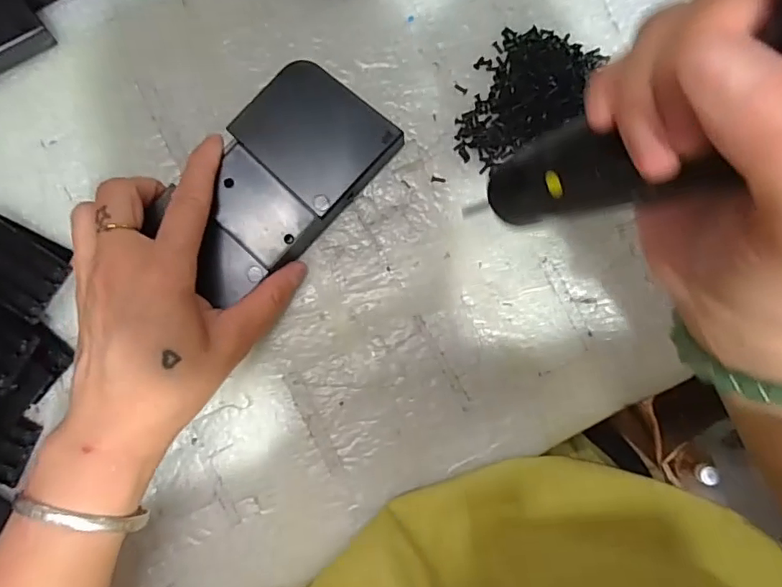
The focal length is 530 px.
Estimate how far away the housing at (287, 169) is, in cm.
28.4
